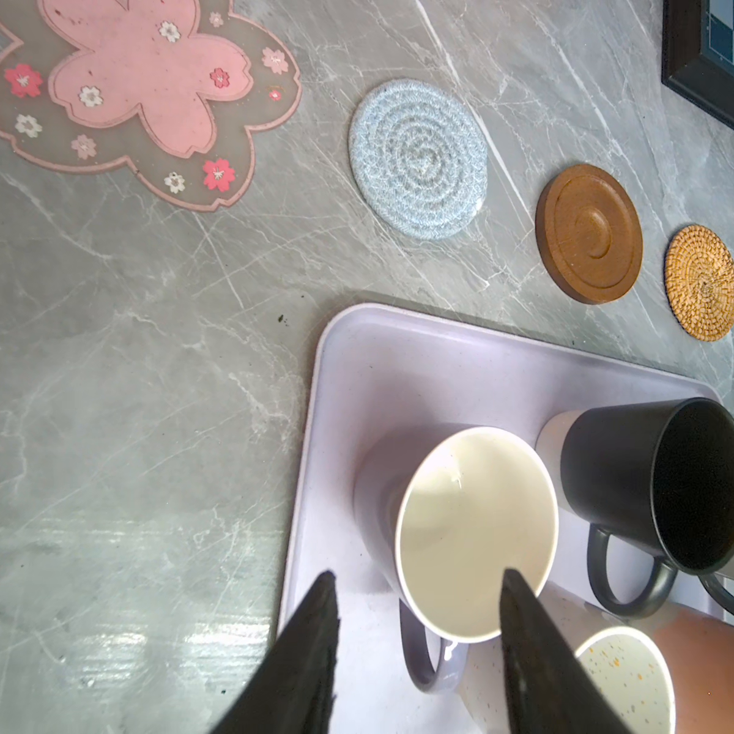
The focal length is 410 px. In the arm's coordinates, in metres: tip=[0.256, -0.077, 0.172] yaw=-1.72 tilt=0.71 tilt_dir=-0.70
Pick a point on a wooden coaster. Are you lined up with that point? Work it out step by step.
Wooden coaster: at (587, 218)
Spot straight below the gripper: (304, 490)
Offset right in the picture ≈ 0.227 m
Offset up in the picture ≈ 0.192 m
Picture right, in the arm's axes = (cos(yaw), sin(yaw)) = (cos(-1.72), sin(-1.72)) = (-0.149, -0.989)
Picture up, in the arm's axes = (-sin(yaw), cos(yaw)) = (0.989, -0.149)
Move = offset right * picture right + offset up * picture up = 0.227 * (-0.149, -0.989) + 0.192 * (0.989, -0.149) = (0.156, -0.253) m
Goal = tip + move = (0.256, -0.077) + (0.156, -0.253) = (0.412, -0.330) m
Distance to move = sqrt(0.156^2 + (-0.253)^2) = 0.297 m
Lined up (within 0.02 m)? 0.297 >= 0.02, so no
